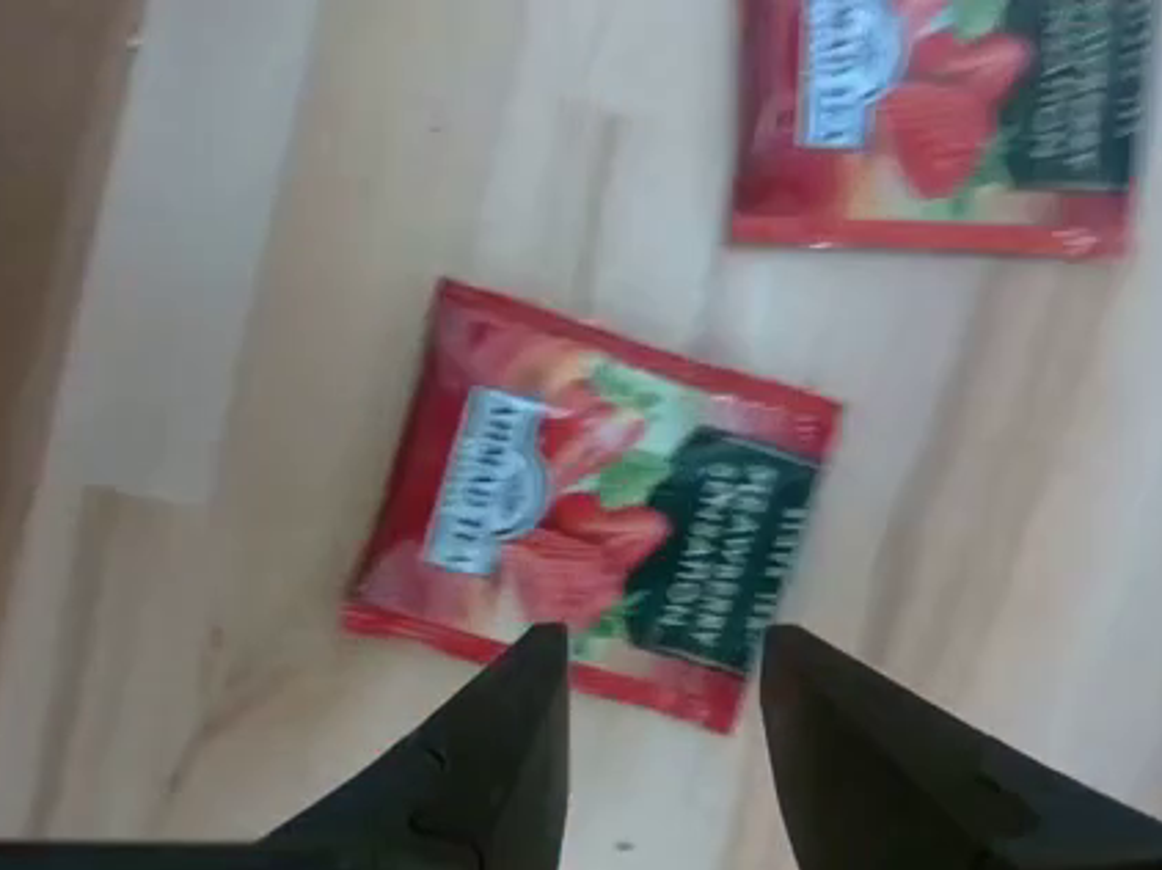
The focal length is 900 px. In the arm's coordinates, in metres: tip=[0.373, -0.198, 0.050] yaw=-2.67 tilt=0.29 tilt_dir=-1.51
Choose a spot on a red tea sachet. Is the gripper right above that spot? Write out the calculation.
Red tea sachet: pixel (593, 546)
Where the gripper would land: (606, 577)
Error right in the picture ≈ -0.003 m
Error up in the picture ≈ 0.006 m
Picture right, in the arm's axes = (cos(yaw), sin(yaw)) = (cos(-2.67), sin(-2.67)) = (-0.891, -0.454)
Picture up, in the arm's axes = (-sin(yaw), cos(yaw)) = (0.454, -0.891)
Move = error right × picture right + error up × picture up = -0.003 × (-0.891, -0.454) + 0.006 × (0.454, -0.891) = (0.005, -0.004) m
New position = tip + move = (0.373, -0.198) + (0.005, -0.004) = (0.378, -0.202) m
Length of the move = √(0.005² + (-0.004)²) = 0.006 m
Lined up (within 0.02 m)? 0.006 < 0.02, so yes
